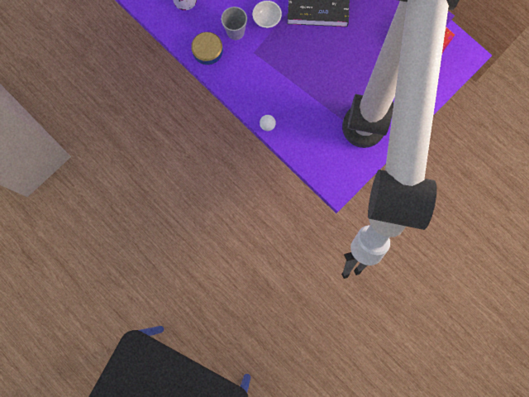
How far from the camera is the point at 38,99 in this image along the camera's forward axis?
2408mm

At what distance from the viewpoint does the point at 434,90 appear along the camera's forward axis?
964 millimetres

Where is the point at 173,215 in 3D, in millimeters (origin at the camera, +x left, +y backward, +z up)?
(365, -2318, -68)

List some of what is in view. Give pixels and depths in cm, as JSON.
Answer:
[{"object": "can", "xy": [207, 48], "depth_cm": 157.5}, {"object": "ball", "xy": [267, 122], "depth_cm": 152.9}]

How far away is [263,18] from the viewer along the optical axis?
1.623m

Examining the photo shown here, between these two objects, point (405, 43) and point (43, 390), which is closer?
point (405, 43)

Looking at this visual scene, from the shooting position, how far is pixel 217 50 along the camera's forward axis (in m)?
1.574

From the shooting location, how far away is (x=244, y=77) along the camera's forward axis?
1.597 m

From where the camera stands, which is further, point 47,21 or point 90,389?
point 47,21

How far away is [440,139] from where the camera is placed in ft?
7.771

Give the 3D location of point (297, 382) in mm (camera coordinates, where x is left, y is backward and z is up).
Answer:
(-127, -2201, -698)

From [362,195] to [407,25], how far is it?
140.4 cm

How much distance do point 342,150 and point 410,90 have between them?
0.604m

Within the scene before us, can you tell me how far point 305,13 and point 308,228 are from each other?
948 mm

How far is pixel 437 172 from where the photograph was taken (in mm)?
2344

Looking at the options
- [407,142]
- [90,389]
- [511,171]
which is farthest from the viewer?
[511,171]

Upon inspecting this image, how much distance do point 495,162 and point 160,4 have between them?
1476mm

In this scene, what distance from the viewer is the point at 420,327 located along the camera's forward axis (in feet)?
7.332
